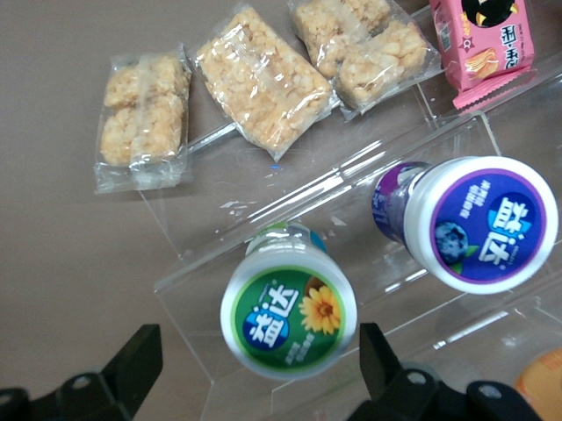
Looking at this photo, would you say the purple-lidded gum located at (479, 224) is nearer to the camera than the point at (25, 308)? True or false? true
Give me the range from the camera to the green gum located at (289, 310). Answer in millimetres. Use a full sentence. From the lens, the green gum located at (289, 310) is about 133mm away.
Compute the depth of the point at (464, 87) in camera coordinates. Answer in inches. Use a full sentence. Along the camera's viewing axis, the point at (464, 87) is 9.1in out.
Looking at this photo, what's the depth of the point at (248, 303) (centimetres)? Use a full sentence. From the viewpoint of this photo, the point at (248, 303) is 13.3cm away.
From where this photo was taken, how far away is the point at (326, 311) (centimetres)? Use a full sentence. From the viewpoint of this photo, the point at (326, 311) is 13.3cm away.
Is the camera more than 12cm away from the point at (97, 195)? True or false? true
